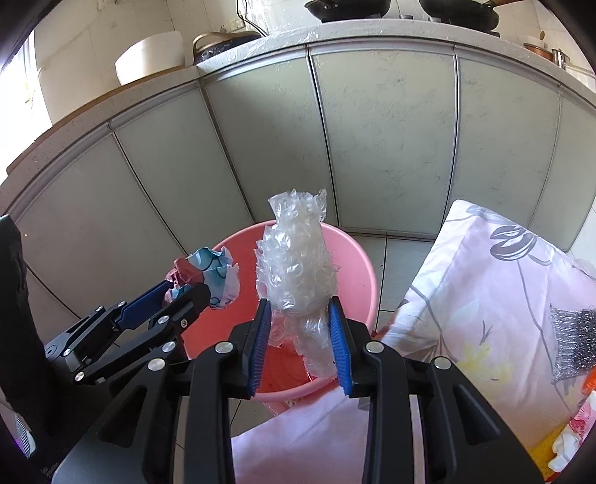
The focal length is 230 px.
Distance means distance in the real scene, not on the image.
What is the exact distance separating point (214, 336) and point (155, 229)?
0.427m

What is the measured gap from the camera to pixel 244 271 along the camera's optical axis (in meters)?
0.333

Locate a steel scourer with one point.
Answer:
(574,335)

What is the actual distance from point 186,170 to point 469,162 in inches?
34.37

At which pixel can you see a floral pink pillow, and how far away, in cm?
[484,298], 17.6 cm

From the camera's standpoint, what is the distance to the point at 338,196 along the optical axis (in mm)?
795

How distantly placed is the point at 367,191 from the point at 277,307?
69.9cm

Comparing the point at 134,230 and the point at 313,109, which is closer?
the point at 134,230

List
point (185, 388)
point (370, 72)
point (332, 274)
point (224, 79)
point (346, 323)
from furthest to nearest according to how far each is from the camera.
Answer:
point (224, 79) > point (370, 72) > point (332, 274) > point (346, 323) > point (185, 388)

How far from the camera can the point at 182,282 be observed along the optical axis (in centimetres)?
15.0

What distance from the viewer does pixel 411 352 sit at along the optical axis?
16.4 cm

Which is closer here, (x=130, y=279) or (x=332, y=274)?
(x=332, y=274)

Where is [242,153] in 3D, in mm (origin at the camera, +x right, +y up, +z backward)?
(-208, 343, -776)

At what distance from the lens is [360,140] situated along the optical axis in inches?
24.15

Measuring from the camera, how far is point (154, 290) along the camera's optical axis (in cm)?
15.2

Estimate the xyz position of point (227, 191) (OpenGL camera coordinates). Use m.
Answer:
(-0.276, 0.212, -0.833)

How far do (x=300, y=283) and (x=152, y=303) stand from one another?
123 millimetres

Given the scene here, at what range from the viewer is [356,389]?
62 mm

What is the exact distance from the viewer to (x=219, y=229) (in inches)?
32.11
